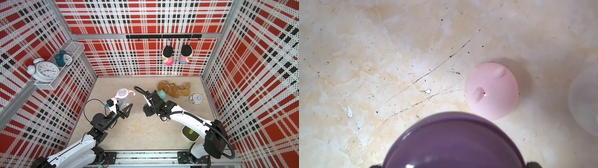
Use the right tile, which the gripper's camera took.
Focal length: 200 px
Judging by the image, how wide do you think the eared pink cap at pixel (492,92) is in centimeters?
6
Work out whether the eared pink cap at pixel (492,92) or the purple teat collar at pixel (452,140) is the more distant one.
eared pink cap
how far is it the purple teat collar at pixel (452,140) to the eared pink cap at pixel (492,92)
I need it in centimeters.
15
